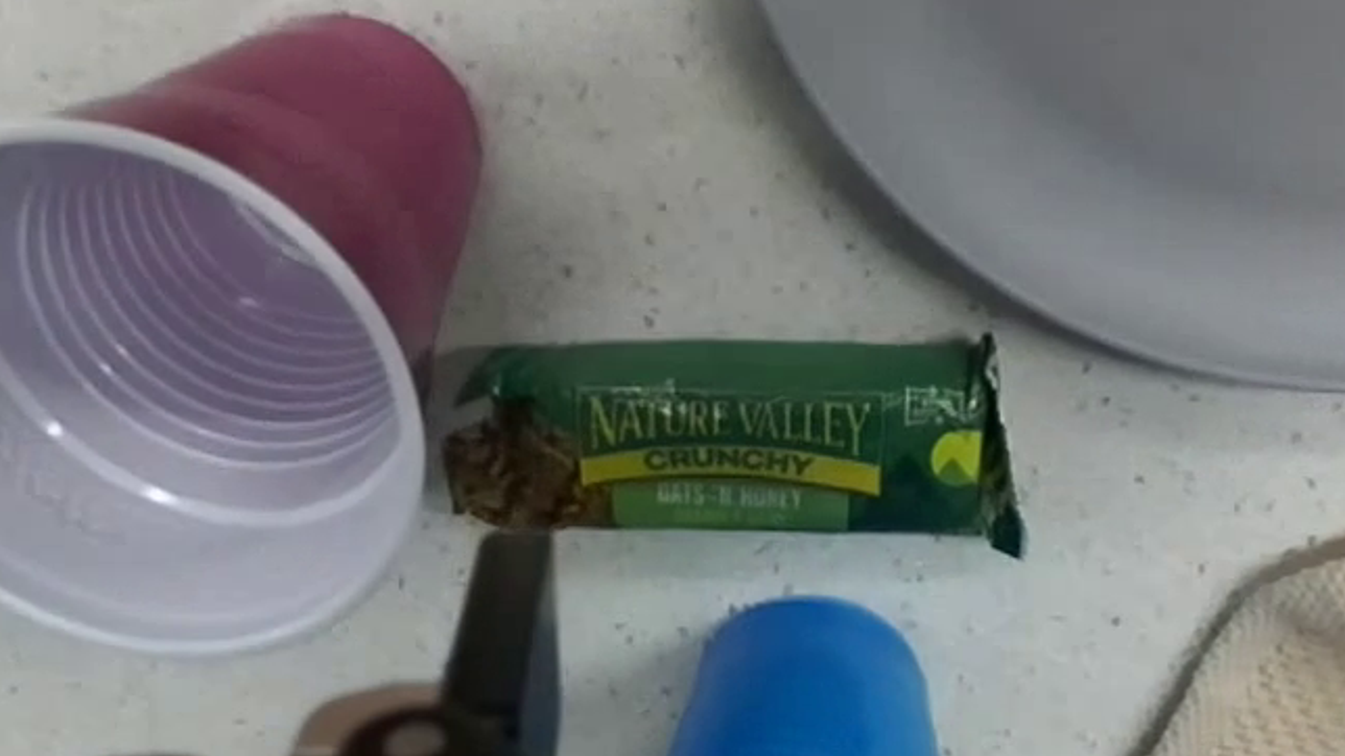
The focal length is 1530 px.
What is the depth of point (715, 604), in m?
0.374
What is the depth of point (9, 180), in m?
0.212
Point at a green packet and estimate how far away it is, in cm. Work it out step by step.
Location: (661, 431)
Endpoints: (733, 343), (733, 529)
Size in the image = 529 − 343 = 186 px
Physical size ≈ 4.1 cm
Depth = focal length × physical size ÷ size in the image = 1530 × 4.1 ÷ 186 = 33.7 cm
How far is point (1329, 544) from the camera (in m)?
0.347
